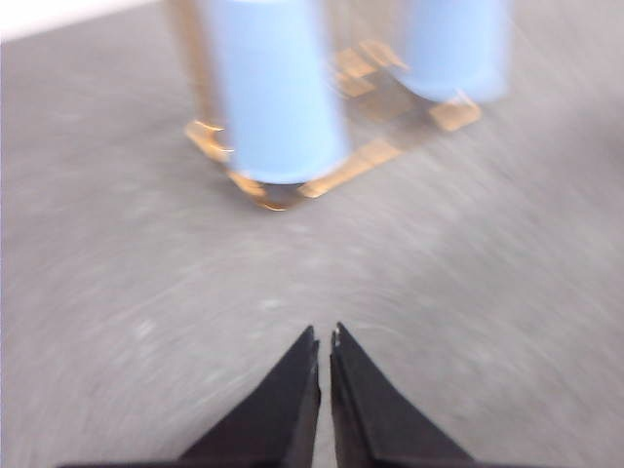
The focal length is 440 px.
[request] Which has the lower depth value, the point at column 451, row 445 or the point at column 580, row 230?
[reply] the point at column 451, row 445
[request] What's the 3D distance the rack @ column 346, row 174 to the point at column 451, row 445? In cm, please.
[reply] ~30.8 centimetres
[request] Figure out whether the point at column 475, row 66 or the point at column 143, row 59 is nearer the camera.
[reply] the point at column 475, row 66
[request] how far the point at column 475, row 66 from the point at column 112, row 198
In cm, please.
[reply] ~31.3 centimetres
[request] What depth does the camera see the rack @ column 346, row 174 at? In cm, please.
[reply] ~37.0 centimetres
